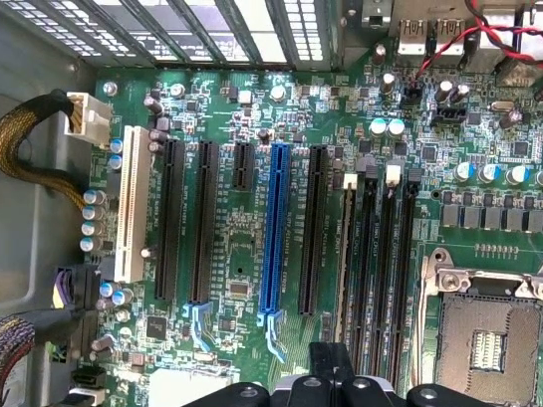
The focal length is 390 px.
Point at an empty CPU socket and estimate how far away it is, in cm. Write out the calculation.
Pixel: (488, 343)
Edge pixels: (438, 344), (537, 354)
Apparent size = sqrt((537 - 438)^2 + (354 - 344)^2) = 100 px
Actual size: about 4.9 cm
Depth = focal length * actual size / apparent size = 390 * 4.9 / 100 = 19.1 cm
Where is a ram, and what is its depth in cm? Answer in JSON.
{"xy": [345, 260], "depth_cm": 21.0}
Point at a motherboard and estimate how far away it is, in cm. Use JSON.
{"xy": [247, 250], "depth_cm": 22.1}
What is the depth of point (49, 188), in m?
0.211
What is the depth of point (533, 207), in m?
0.200
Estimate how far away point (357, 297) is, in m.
0.210
